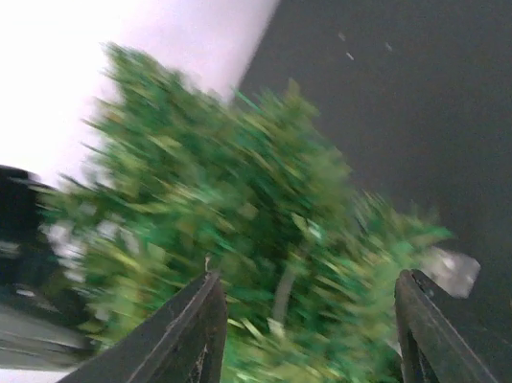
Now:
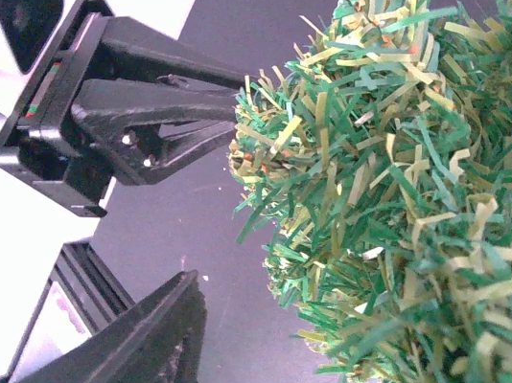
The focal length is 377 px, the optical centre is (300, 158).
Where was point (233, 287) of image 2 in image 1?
hidden
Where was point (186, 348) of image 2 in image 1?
on the gripper
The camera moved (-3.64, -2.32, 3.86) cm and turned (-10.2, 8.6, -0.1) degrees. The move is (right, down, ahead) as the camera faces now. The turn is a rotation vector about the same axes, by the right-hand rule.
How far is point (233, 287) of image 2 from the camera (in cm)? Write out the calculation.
Match in image 1: hidden, so can't triangulate
Depth ≈ 44.5 cm
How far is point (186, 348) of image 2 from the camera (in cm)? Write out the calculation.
Match in image 1: it moves with the camera, so can't triangulate
Depth ≈ 8.4 cm
